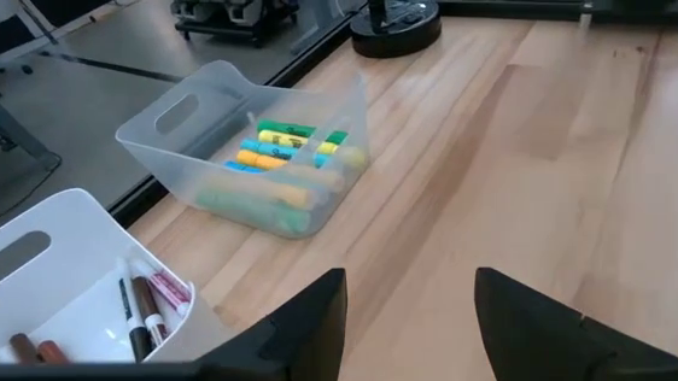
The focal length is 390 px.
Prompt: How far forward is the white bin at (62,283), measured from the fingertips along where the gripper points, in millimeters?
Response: 180 mm.

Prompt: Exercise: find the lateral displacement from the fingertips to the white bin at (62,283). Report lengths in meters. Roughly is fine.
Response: Left: 0.27 m.

